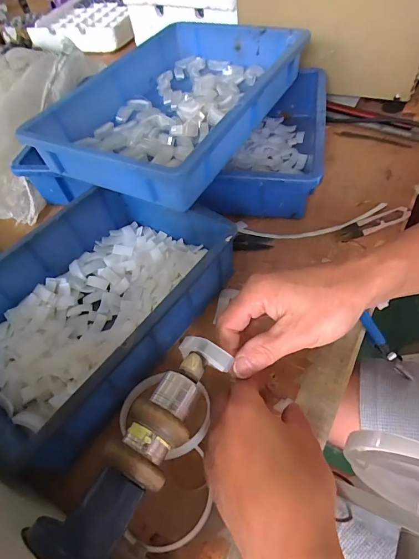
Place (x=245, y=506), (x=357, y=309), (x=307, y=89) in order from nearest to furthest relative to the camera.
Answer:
(x=245, y=506) → (x=357, y=309) → (x=307, y=89)

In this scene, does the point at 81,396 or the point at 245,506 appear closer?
the point at 245,506

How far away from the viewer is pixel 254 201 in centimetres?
45.8

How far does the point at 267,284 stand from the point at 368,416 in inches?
8.67

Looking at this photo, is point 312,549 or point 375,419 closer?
point 312,549

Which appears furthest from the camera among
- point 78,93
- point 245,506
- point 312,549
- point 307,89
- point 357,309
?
point 307,89

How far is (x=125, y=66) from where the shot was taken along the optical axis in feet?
1.750

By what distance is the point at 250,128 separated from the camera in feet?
1.426

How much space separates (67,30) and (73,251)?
2.958 feet

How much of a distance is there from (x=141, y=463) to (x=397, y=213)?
42.7cm

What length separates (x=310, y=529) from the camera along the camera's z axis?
6.65 inches

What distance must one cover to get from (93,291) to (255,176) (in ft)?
0.796

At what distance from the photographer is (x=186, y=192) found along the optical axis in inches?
14.34

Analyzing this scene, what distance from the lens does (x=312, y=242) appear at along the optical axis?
0.448 metres

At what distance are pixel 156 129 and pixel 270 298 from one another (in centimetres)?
34.1

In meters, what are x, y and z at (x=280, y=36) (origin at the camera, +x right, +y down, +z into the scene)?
(0.108, -0.367, 0.521)

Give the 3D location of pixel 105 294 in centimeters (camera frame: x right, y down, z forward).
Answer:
(-12.5, 1.8, 41.4)

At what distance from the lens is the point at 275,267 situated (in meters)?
0.435

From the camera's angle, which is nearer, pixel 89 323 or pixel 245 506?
pixel 245 506

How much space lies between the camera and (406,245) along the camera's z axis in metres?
0.255

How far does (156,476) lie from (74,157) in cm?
33.9

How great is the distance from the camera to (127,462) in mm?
194

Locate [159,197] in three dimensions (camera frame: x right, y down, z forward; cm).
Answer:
(-5.5, -9.0, 38.0)
